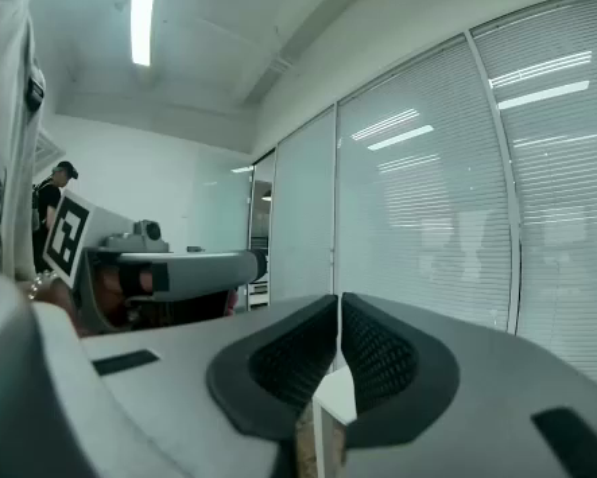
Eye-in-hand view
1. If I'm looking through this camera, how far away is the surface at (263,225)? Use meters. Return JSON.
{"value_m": 2.86}
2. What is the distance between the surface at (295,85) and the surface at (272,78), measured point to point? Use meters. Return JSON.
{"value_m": 0.74}
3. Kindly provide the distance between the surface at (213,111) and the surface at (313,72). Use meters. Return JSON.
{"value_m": 1.67}
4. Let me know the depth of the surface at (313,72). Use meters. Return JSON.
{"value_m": 1.47}
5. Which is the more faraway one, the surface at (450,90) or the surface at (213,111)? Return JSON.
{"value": "surface at (213,111)"}
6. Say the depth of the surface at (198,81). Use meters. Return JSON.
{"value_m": 2.26}
